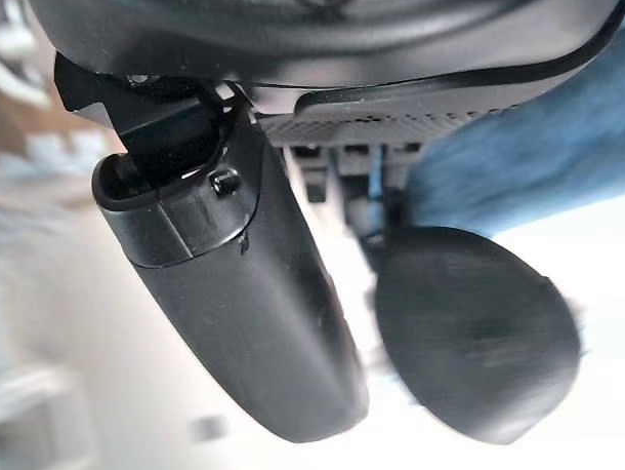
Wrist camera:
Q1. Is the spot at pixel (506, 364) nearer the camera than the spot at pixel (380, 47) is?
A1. No.

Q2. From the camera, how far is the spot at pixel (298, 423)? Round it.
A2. Its depth is about 4 inches.

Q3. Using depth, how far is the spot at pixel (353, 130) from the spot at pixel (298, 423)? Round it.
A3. About 3 inches apart.

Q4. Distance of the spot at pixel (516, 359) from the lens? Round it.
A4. About 5 inches.

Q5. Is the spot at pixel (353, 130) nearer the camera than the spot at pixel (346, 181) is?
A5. Yes.

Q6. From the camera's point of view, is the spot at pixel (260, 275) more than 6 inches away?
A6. No.

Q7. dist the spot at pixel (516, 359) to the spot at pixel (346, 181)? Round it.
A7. Roughly 4 inches.

